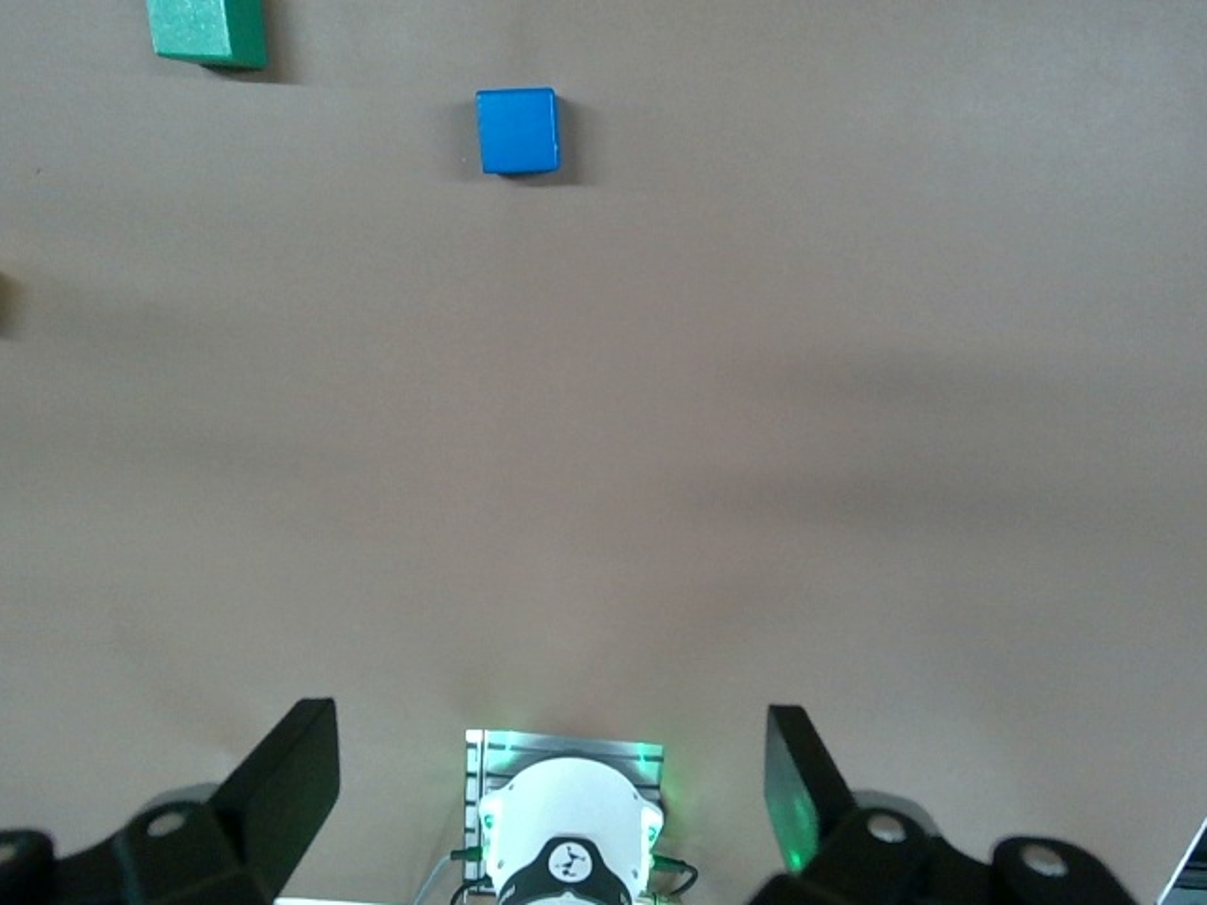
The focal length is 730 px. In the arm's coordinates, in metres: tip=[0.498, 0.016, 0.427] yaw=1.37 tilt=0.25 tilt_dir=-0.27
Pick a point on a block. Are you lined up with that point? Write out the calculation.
Block: at (517, 117)
Spot straight below the gripper: (597, 336)
Offset right in the image ≈ -0.049 m
Offset up in the image ≈ 0.153 m
Image right, in the arm's axes = (cos(yaw), sin(yaw)) = (cos(1.37), sin(1.37)) = (0.199, 0.980)
Image up, in the arm's axes = (-sin(yaw), cos(yaw)) = (-0.980, 0.199)
Move = offset right * image right + offset up * image up = -0.049 * (0.199, 0.980) + 0.153 * (-0.980, 0.199) = (-0.160, -0.018) m
Target = tip + move = (0.498, 0.016) + (-0.160, -0.018) = (0.338, -0.002) m
Distance to move = sqrt((-0.160)^2 + (-0.018)^2) = 0.161 m
Lined up (within 0.02 m)? 0.161 >= 0.02, so no
